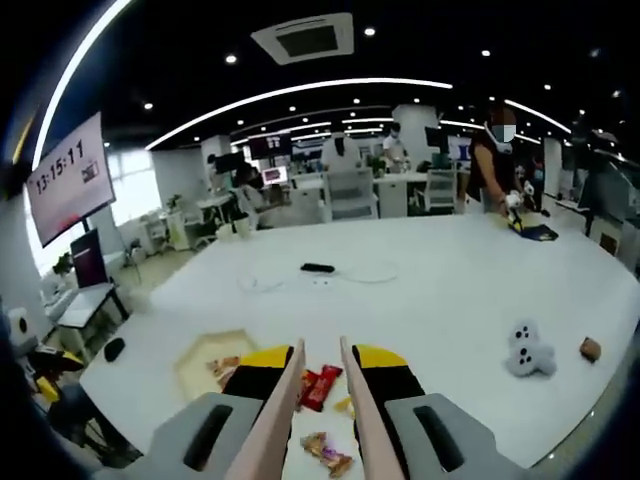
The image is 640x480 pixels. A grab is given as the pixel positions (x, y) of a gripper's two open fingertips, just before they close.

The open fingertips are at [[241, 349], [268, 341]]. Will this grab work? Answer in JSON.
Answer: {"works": true}

